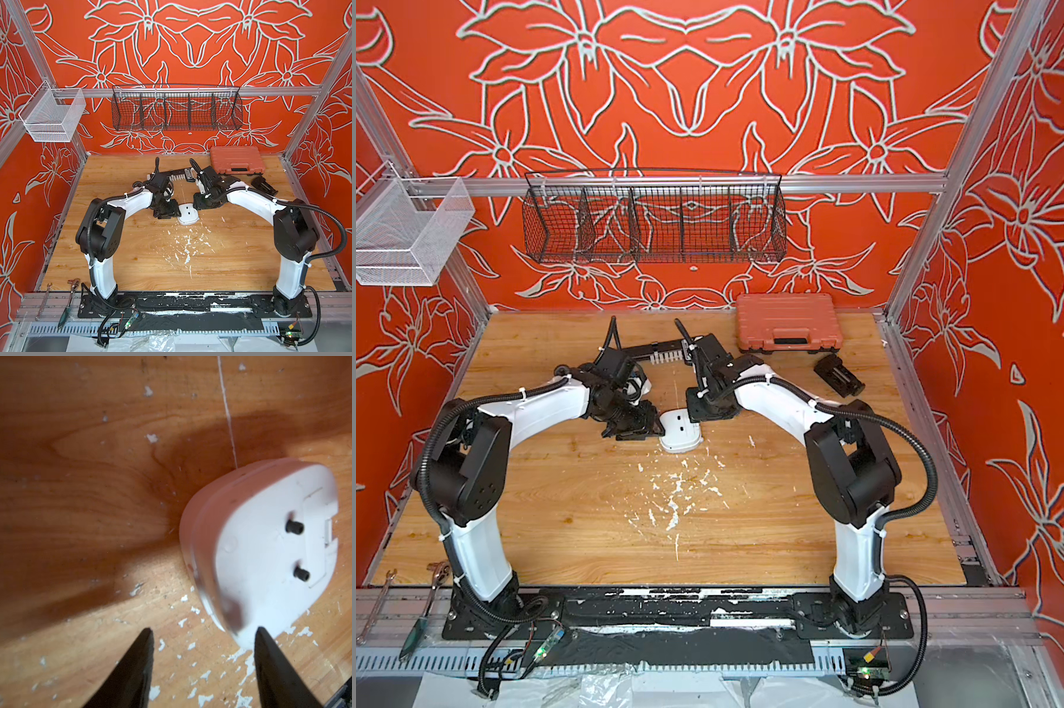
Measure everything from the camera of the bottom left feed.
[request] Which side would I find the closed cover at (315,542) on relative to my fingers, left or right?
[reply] Going by the photo, right.
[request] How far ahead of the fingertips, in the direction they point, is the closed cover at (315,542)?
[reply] I'd say 3.5 cm.
